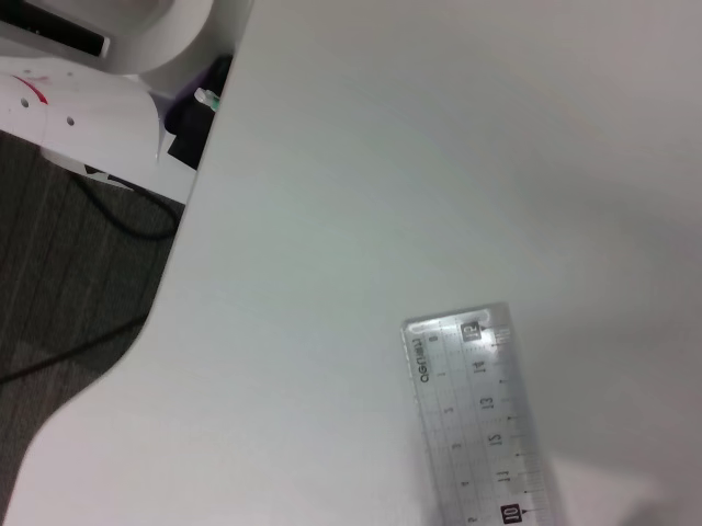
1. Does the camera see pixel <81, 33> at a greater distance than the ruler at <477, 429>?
yes
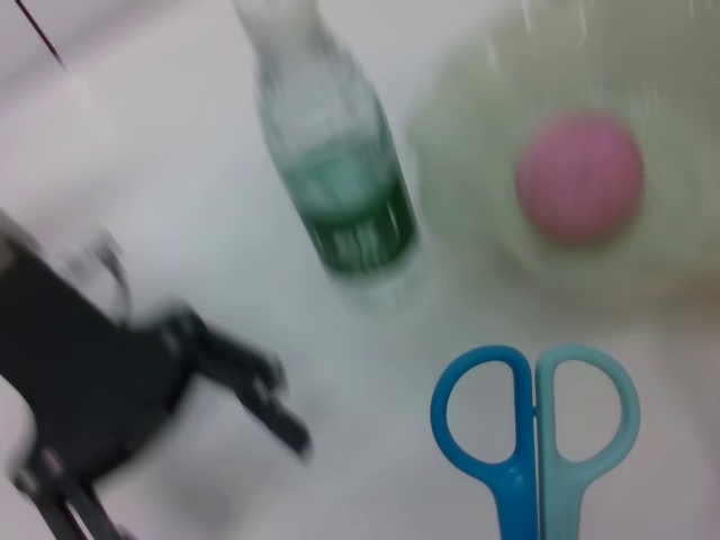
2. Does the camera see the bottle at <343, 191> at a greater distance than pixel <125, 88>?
no
